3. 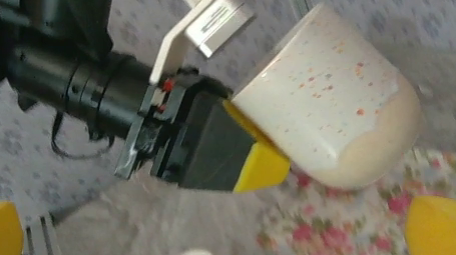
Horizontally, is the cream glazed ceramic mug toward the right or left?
right

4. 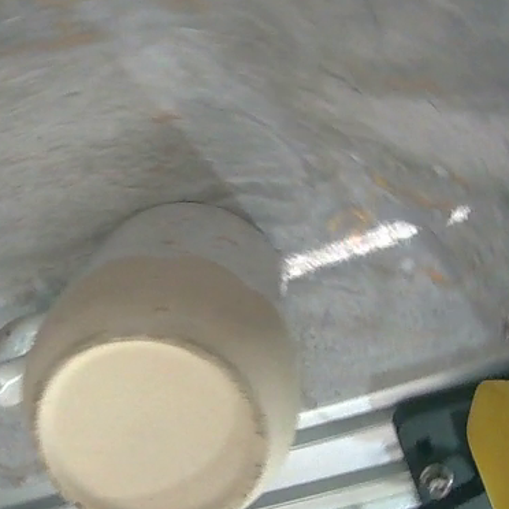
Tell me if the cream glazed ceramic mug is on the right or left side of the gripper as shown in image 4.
left

